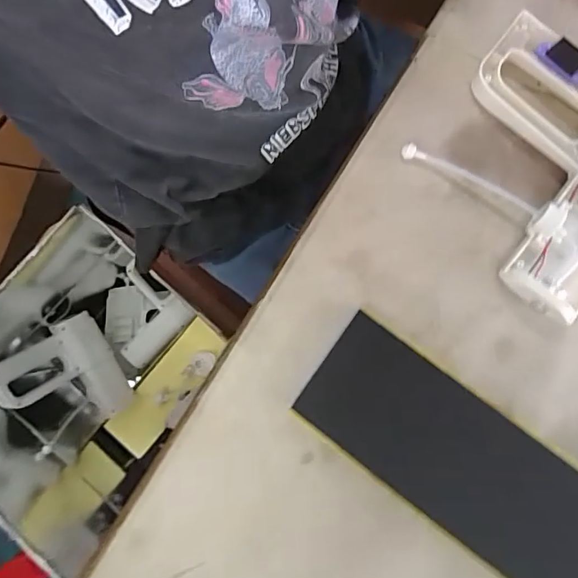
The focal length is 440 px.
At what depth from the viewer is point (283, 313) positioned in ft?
1.208

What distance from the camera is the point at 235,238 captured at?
0.459m

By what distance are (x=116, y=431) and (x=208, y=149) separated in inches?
31.22

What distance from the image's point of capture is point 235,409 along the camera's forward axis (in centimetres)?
36.9

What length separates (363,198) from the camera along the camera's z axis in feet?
1.190

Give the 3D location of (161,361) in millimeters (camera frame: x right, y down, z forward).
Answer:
(-254, 134, 1004)

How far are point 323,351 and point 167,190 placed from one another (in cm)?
18.5

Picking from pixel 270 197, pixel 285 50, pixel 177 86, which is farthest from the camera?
pixel 270 197

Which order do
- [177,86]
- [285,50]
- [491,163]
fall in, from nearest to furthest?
[177,86]
[285,50]
[491,163]

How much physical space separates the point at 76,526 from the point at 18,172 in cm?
64.8

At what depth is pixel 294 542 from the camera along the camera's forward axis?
1.221ft

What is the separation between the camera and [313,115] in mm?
391

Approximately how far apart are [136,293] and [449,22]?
89.1 centimetres

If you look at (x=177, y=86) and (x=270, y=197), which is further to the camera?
(x=270, y=197)

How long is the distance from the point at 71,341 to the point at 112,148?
647 millimetres

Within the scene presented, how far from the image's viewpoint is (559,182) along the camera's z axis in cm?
34.4

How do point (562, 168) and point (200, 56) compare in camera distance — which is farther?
point (562, 168)

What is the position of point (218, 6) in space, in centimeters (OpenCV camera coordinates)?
(-3.7, -14.6, 21.1)

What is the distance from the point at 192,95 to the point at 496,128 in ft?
0.852

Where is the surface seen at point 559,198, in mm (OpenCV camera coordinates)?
(214, -71, 317)

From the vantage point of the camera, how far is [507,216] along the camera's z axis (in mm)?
350

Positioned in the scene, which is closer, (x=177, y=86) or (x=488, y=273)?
(x=177, y=86)

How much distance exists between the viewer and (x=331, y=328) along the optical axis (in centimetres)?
36.3
